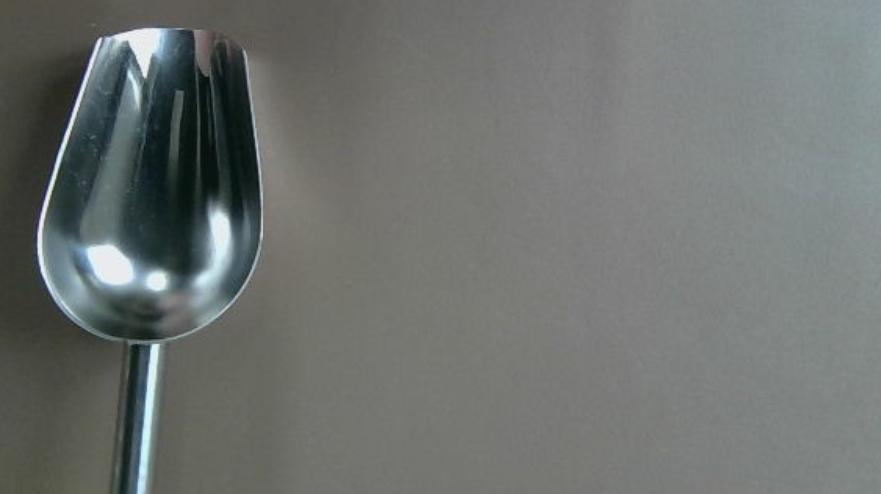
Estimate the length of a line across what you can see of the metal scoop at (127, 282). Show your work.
True size ≈ 8.6 cm
Edges: (36, 254), (222, 312)
Size in the image = √((222 - 36)² + (312 - 254)²) = 195 px
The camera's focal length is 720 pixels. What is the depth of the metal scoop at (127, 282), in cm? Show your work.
Distance from the camera = focal length × true size / size in the image = 720 × 8.6 / 195 = 31.8 cm
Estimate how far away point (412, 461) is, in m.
0.361
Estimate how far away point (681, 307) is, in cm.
36.1
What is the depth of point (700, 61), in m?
0.359
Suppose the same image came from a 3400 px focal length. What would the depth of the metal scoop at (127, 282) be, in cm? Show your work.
Distance from the camera = focal length × true size / size in the image = 3400 × 8.6 / 195 = 149.9 cm
